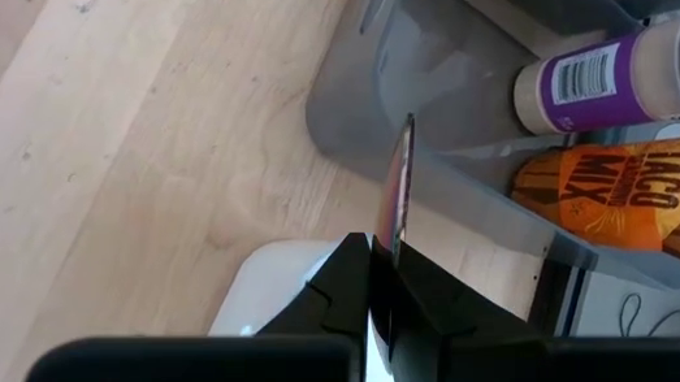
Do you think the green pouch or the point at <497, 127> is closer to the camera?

I don't see any green pouch in this image.

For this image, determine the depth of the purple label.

The depth is 20.0cm.

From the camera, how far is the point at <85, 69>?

The depth is 16.1cm.

